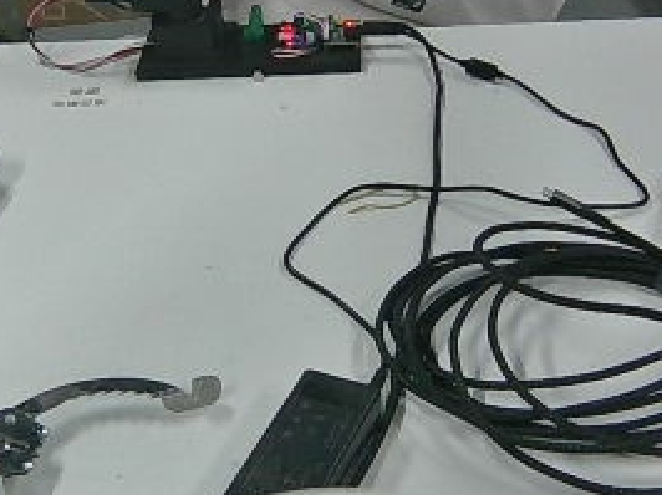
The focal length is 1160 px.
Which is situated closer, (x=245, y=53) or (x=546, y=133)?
(x=546, y=133)

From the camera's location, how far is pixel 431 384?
65.8cm

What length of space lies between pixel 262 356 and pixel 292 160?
23.0 centimetres

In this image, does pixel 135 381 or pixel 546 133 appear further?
pixel 546 133

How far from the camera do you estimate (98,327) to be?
72.4 centimetres

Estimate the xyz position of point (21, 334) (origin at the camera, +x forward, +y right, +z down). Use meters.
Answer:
(0.722, -0.196, 0.055)

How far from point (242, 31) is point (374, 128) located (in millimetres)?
186

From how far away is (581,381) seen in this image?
2.100 ft

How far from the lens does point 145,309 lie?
2.425ft

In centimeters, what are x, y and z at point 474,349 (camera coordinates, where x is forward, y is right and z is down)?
(68.7, 8.3, 5.9)

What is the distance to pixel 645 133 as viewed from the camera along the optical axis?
0.887 m

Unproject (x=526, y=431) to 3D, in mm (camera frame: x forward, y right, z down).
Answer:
(627, 103, 97)

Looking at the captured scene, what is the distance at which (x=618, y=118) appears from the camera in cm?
90.8

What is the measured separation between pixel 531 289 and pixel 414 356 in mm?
89

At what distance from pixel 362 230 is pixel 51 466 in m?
0.279

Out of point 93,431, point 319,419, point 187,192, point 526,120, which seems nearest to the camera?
point 319,419

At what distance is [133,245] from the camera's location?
79.8 centimetres

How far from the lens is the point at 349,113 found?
939mm

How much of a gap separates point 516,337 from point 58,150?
0.412m

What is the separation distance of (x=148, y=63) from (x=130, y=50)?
0.057m

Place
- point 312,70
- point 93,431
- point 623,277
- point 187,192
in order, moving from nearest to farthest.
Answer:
point 93,431
point 623,277
point 187,192
point 312,70

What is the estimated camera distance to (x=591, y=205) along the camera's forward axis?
0.809 meters

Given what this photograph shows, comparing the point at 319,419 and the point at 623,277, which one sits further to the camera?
the point at 623,277
